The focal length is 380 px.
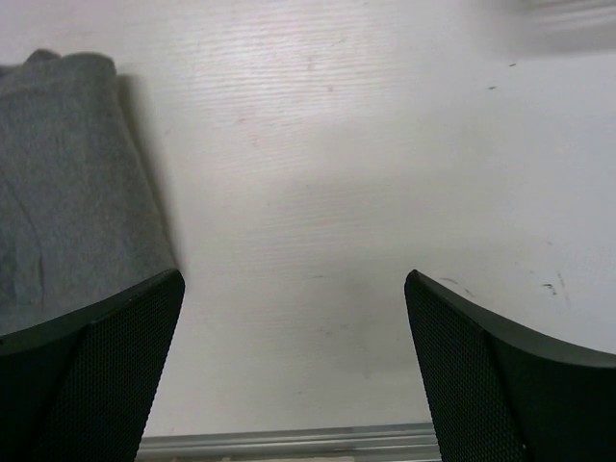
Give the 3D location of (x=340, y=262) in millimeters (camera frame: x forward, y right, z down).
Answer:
(330, 28, 22)

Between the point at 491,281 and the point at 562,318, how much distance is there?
0.239 ft

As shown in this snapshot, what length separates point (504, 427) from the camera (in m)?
0.076

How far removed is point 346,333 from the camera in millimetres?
345

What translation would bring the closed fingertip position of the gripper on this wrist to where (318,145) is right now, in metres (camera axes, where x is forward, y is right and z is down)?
(0.160, 0.014, -0.091)

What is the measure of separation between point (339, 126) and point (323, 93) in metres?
0.028

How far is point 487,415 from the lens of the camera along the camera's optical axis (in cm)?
8.3

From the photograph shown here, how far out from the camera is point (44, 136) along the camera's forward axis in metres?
0.284

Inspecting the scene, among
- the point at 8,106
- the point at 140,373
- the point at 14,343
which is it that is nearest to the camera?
the point at 14,343

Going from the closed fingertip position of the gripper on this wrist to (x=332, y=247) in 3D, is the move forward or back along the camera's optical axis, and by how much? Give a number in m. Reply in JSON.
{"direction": "forward", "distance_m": 0.178}

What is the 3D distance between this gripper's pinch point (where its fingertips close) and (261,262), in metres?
0.188

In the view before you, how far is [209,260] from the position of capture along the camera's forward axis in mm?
337

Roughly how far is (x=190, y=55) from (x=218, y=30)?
3.0 centimetres

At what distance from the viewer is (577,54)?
0.282 m

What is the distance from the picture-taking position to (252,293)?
0.342 metres

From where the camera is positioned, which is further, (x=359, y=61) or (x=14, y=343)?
(x=359, y=61)

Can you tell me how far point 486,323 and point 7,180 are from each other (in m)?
0.361

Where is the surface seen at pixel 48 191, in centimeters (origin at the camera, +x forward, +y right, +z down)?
(29.9, -20.8, -3.7)

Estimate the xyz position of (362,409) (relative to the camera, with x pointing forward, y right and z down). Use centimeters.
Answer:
(36.1, 5.2, 16.6)

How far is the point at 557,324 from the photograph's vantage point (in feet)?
1.081

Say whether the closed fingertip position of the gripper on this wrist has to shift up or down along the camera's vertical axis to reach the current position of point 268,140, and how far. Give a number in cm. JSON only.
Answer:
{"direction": "up", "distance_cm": 9.6}

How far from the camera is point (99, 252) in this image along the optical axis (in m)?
0.310

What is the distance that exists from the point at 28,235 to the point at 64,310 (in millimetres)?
71

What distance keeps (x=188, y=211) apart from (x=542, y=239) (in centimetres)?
30.3

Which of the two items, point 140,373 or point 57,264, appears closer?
point 140,373

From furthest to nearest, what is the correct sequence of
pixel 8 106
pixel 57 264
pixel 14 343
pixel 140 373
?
1. pixel 57 264
2. pixel 8 106
3. pixel 140 373
4. pixel 14 343
